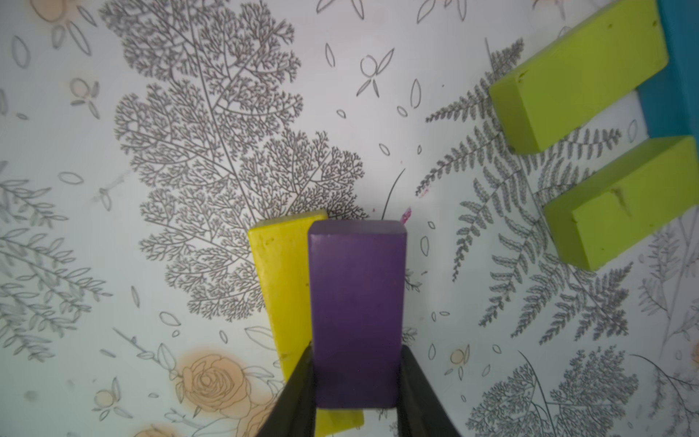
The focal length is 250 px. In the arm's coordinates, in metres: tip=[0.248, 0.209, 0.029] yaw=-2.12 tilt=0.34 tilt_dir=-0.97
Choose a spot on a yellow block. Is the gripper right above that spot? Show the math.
Yellow block: at (281, 272)
Where the gripper would land: (354, 360)
Error right in the picture ≈ -0.026 m
Error up in the picture ≈ 0.033 m
Picture right, in the arm's axes = (cos(yaw), sin(yaw)) = (cos(-2.12), sin(-2.12)) = (-0.522, -0.853)
Picture up, in the arm's axes = (-sin(yaw), cos(yaw)) = (0.853, -0.522)
Move = error right × picture right + error up × picture up = -0.026 × (-0.522, -0.853) + 0.033 × (0.853, -0.522) = (0.042, 0.005) m
Target = tip + move = (0.248, 0.209) + (0.042, 0.005) = (0.290, 0.214) m
Length of the move = √(0.042² + 0.005²) = 0.042 m
Lined up (within 0.02 m)? 0.042 ≥ 0.02, so no
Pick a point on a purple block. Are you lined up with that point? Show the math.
Purple block: at (357, 314)
Where the gripper would land: (354, 360)
Error right in the picture ≈ -0.001 m
Error up in the picture ≈ 0.025 m
Picture right, in the arm's axes = (cos(yaw), sin(yaw)) = (cos(-2.12), sin(-2.12)) = (-0.522, -0.853)
Picture up, in the arm's axes = (-sin(yaw), cos(yaw)) = (0.853, -0.522)
Move = error right × picture right + error up × picture up = -0.001 × (-0.522, -0.853) + 0.025 × (0.853, -0.522) = (0.022, -0.012) m
Target = tip + move = (0.248, 0.209) + (0.022, -0.012) = (0.270, 0.197) m
Length of the move = √(0.022² + (-0.012)²) = 0.025 m
Lined up (within 0.02 m)? 0.025 ≥ 0.02, so no
